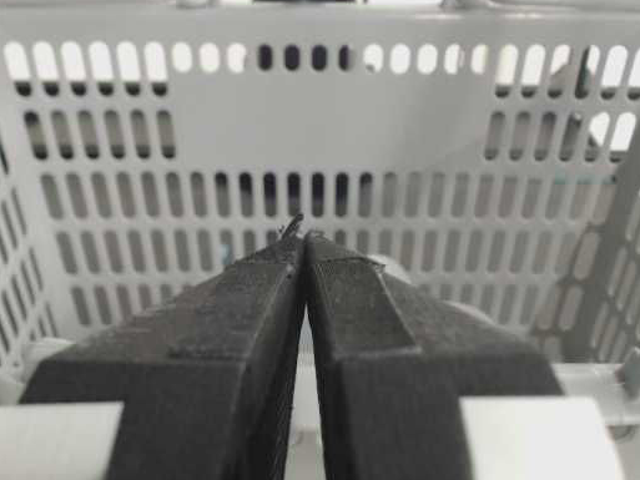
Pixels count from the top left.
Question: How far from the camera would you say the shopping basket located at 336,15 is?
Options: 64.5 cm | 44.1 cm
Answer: 44.1 cm

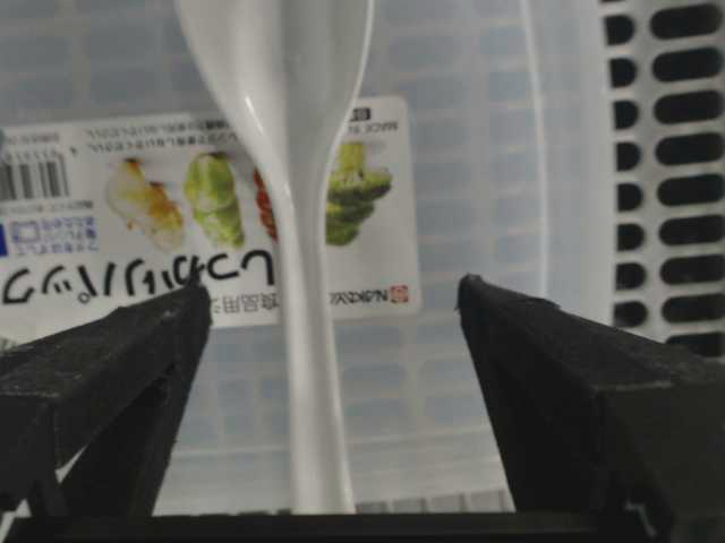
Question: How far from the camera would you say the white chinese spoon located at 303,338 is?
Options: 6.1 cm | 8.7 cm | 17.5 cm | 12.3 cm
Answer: 17.5 cm

